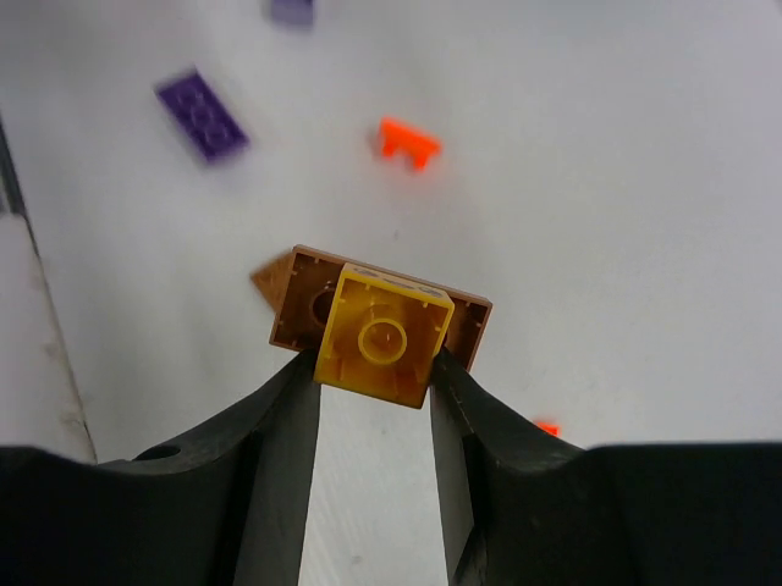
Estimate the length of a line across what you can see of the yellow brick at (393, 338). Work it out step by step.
Actual size ≈ 3.1 cm
Endpoints: (328, 320), (436, 351)
Size in the image = √((436 − 328)² + (351 − 320)²) = 112 px
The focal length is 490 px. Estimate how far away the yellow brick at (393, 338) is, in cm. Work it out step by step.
Depth = focal length × actual size ÷ size in the image = 490 × 3.1 ÷ 112 = 13.6 cm
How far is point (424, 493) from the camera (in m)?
0.30
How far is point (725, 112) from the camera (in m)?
0.43
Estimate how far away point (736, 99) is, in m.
0.44
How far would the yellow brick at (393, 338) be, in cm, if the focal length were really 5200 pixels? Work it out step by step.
Depth = focal length × actual size ÷ size in the image = 5200 × 3.1 ÷ 112 = 143.9 cm
